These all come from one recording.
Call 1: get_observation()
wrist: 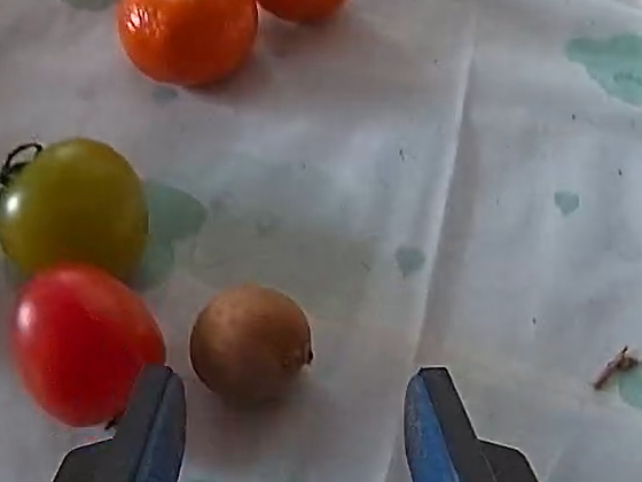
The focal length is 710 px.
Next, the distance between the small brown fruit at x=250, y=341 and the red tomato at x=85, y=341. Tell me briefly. About 3.3cm apart.
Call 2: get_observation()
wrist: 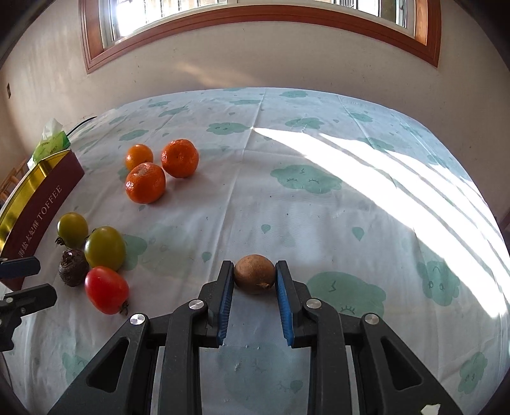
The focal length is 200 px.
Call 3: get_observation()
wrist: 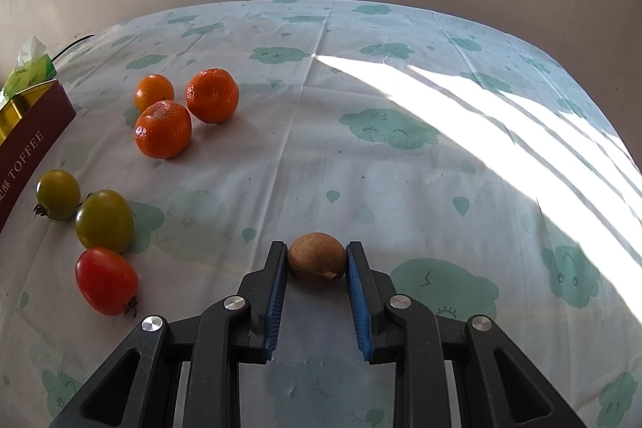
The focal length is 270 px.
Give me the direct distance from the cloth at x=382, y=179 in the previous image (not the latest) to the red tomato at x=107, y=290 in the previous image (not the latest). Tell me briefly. Around 27.6cm.
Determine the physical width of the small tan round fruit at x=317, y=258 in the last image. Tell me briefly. About 2.4cm across.
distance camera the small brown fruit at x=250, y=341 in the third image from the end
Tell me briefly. Depth: 14.0cm.
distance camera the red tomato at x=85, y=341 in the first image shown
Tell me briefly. Roughly 13.2cm from the viewpoint.
